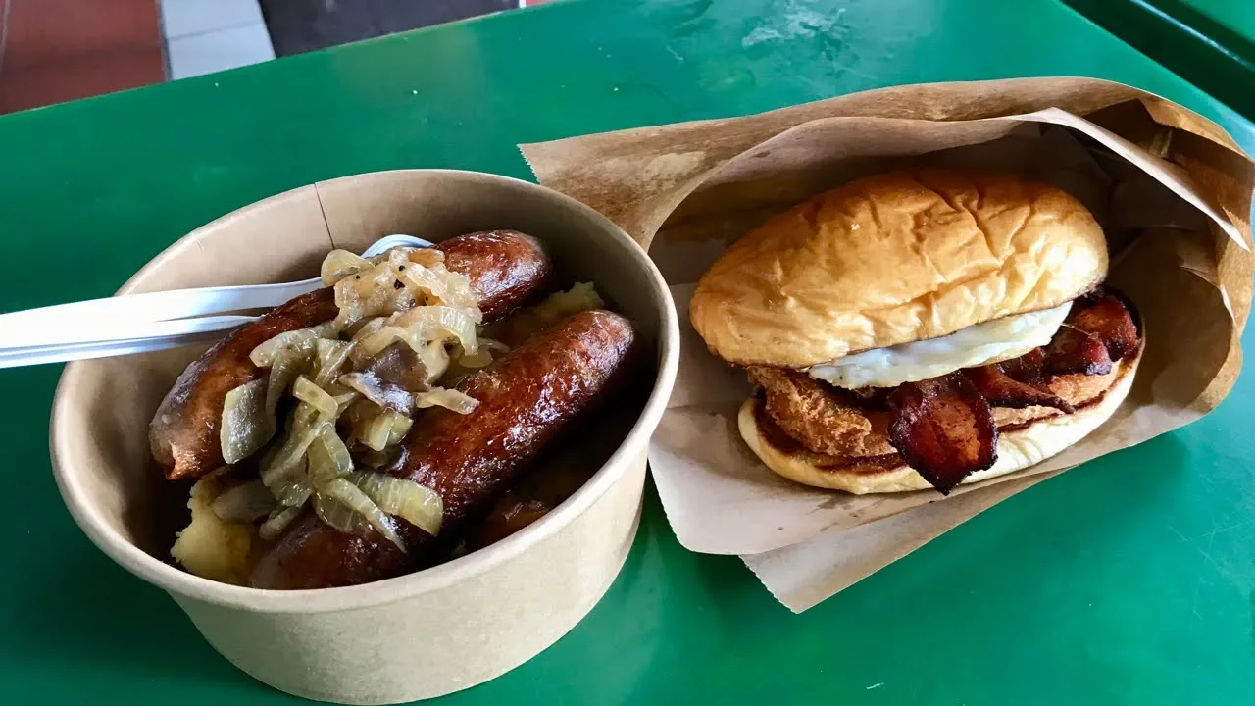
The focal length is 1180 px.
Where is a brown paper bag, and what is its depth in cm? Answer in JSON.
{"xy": [864, 133], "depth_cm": 37.7}
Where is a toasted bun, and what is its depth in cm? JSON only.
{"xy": [896, 265], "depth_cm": 36.9}
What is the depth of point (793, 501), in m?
0.373
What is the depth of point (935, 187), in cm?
39.4
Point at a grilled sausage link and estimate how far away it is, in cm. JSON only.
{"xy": [231, 366], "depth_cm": 30.0}
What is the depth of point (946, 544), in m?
0.354
